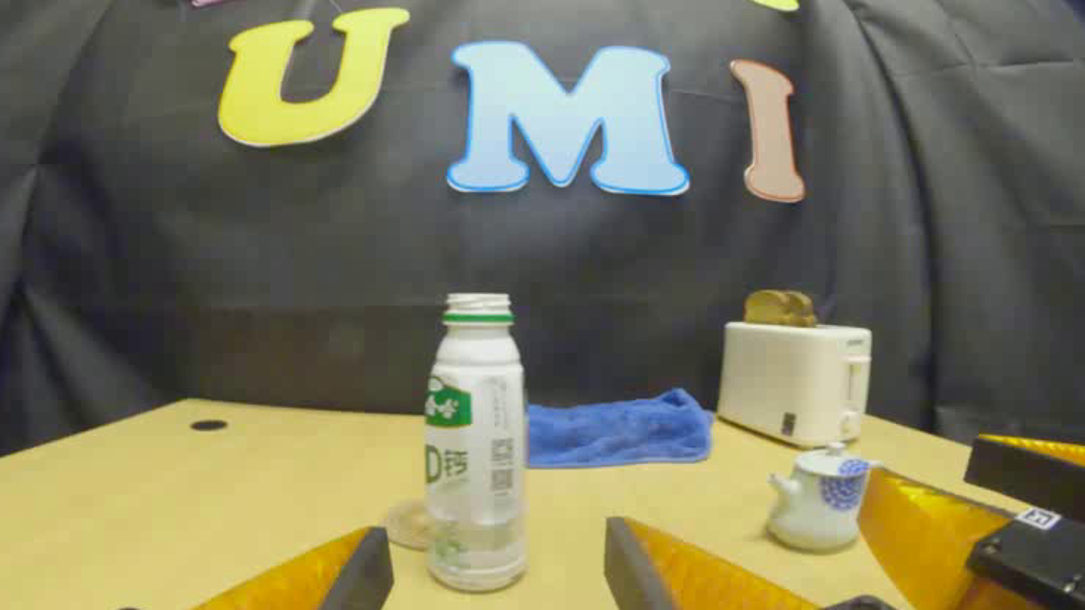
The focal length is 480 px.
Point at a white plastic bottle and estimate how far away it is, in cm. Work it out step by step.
Pixel: (473, 403)
Edge pixels: (425, 442), (526, 442)
Apparent size = 526 - 425 = 101 px
Real size ~ 5.8 cm
Distance from the camera = focal length * real size / apparent size = 480 * 5.8 / 101 = 27.6 cm
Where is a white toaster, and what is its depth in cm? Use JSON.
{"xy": [794, 371], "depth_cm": 52.5}
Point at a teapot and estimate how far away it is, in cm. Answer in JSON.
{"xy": [820, 492], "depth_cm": 26.3}
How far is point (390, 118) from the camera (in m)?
0.678
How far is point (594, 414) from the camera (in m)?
0.589
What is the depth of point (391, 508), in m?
0.404
